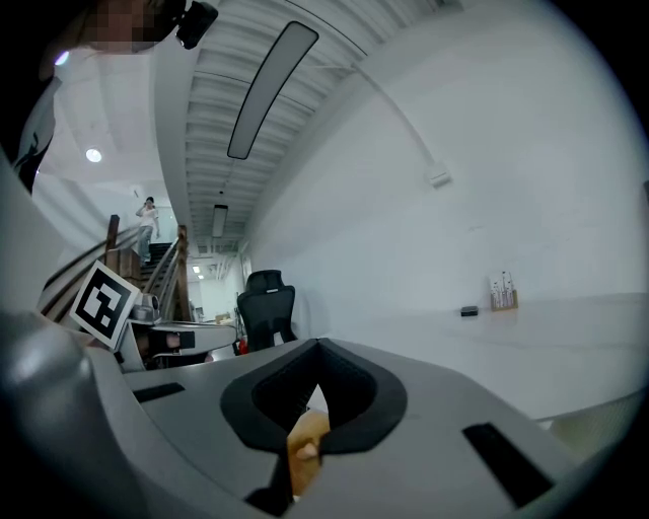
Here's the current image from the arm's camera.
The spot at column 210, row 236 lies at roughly 10.1 ft from the camera.
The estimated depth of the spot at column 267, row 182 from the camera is 6.5 ft.
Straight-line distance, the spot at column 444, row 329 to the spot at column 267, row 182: 7.8 ft.
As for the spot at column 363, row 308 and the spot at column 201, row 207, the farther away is the spot at column 201, row 207.
